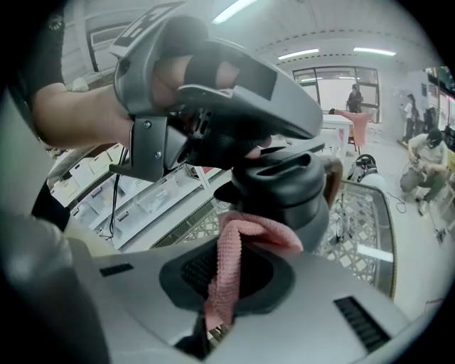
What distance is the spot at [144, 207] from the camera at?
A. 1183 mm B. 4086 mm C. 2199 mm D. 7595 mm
A
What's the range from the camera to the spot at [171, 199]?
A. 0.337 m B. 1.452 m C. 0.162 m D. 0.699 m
B
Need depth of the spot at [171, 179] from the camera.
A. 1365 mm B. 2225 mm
A
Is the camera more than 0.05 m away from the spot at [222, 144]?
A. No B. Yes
B
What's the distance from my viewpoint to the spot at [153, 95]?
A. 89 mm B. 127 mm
A
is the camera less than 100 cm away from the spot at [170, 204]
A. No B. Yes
A
